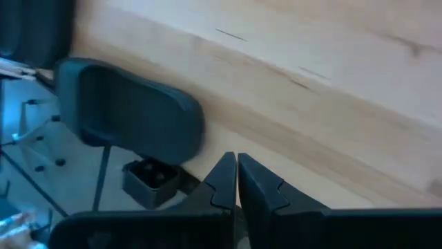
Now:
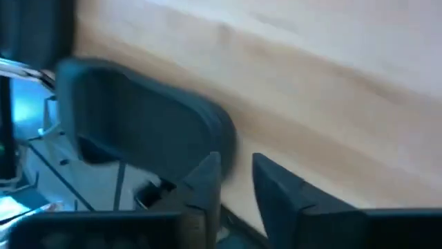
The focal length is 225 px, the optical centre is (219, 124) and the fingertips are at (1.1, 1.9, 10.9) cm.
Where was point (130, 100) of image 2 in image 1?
[120, 92]
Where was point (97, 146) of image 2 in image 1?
[94, 134]
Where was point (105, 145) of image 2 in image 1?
[101, 133]
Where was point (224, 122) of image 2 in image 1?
[196, 110]
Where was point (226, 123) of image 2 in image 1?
[198, 111]
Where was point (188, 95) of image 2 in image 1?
[168, 89]
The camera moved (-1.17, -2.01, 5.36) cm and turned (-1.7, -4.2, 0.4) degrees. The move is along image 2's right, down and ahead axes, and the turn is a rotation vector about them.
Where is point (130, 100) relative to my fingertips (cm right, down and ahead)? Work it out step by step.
In image 1: (120, 92)
Lens distortion: small
Corrected for the turn = (120, 92) rotated by (1.7, 4.2, -0.4) degrees = (138, 87)
Disparity in y = 87 - 100 = -13 px
Pixels from centre = 87 - 124 = -37 px
Depth = (focal length · move down - pixels from centre · move ahead) / disparity = (225 · (-2.01) - (-37) · 5.36) / (-13) = (-452.25 - (-198.32)) / (-13) = -253.93 / (-13) = 19.5 cm
Right of the camera = (x - centre x) · depth / focal length = (130 - 219) · 19.5 / 225 = -7.7 cm
Down from the camera = (y - centre y) · depth / focal length = (100 - 124) · 19.5 / 225 = -2.1 cm
From the fingertips = (right, down, depth) - fingertips = (-7.7, -2.1, 19.5) - (1.1, 1.9, 10.9) = (-8.8, -4.0, 8.6) cm
Is that point where the fingertips would close? no
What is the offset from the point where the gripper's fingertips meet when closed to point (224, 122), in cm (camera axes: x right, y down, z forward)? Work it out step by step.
In image 1: (196, 110)
Lens distortion: small
Corrected for the turn = (196, 110) rotated by (1.7, 4.2, -0.4) degrees = (212, 103)
Disparity in y = 103 - 122 = -19 px
Pixels from centre = 103 - 124 = -21 px
Depth = (focal length · move down - pixels from centre · move ahead) / disparity = (225 · (-2.01) - (-21) · 5.36) / (-19) = (-452.25 - (-112.56)) / (-19) = -339.69 / (-19) = 17.9 cm
Right of the camera = (x - centre x) · depth / focal length = (224 - 219) · 17.9 / 225 = 0.4 cm
Down from the camera = (y - centre y) · depth / focal length = (122 - 124) · 17.9 / 225 = -0.2 cm
From the fingertips = (right, down, depth) - fingertips = (0.4, -0.2, 17.9) - (1.1, 1.9, 10.9) = (-0.7, -2.1, 7.0) cm
Is that point where the fingertips would close? no
